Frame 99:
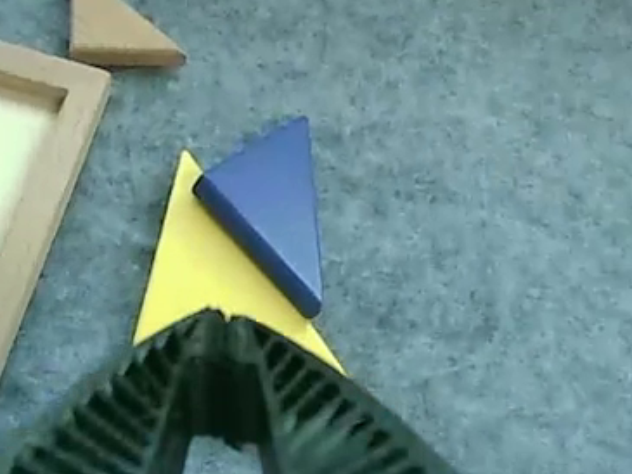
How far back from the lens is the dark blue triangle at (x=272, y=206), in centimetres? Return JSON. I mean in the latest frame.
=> {"answer_cm": 21.2}
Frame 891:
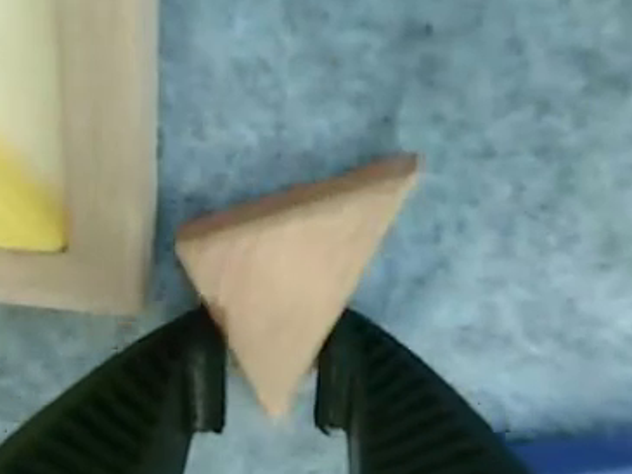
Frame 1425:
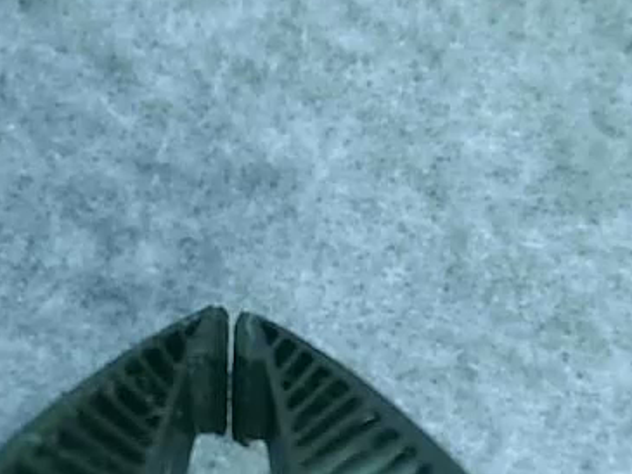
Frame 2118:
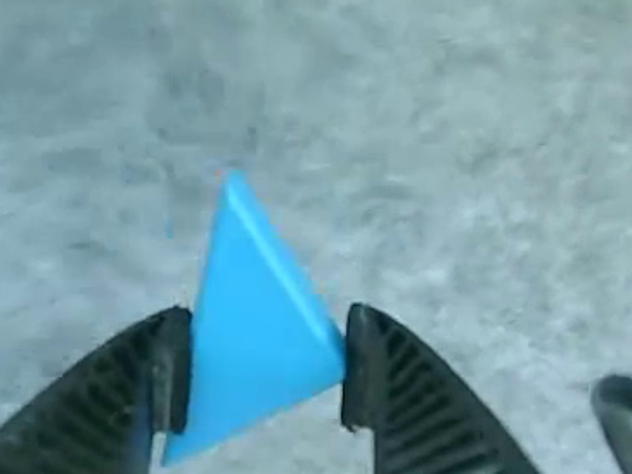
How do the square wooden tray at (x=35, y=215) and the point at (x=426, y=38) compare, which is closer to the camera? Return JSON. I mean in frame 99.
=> {"answer": "square wooden tray at (x=35, y=215)"}
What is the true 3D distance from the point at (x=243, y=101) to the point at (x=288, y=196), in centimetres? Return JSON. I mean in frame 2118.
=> {"answer_cm": 2.2}
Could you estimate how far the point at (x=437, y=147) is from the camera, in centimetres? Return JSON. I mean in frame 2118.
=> {"answer_cm": 16.6}
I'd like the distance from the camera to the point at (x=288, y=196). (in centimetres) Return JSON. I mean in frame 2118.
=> {"answer_cm": 16.6}
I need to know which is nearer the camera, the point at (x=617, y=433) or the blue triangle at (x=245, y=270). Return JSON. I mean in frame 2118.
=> {"answer": "blue triangle at (x=245, y=270)"}
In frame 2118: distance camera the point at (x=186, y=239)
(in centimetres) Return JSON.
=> {"answer_cm": 16.6}
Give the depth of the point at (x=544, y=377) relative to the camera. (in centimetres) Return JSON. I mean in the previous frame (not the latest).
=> {"answer_cm": 14.4}
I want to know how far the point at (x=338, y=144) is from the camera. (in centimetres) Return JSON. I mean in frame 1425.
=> {"answer_cm": 13.8}
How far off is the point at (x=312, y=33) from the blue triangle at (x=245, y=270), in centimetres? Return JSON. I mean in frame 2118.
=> {"answer_cm": 6.1}
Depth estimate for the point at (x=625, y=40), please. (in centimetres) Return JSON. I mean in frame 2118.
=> {"answer_cm": 16.4}
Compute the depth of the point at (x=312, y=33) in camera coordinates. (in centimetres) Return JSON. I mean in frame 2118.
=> {"answer_cm": 16.1}
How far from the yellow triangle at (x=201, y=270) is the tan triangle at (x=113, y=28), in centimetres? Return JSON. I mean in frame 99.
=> {"answer_cm": 8.0}
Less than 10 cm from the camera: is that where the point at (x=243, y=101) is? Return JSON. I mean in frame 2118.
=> {"answer": false}
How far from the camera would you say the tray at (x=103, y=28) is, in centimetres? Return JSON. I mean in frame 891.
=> {"answer_cm": 9.2}
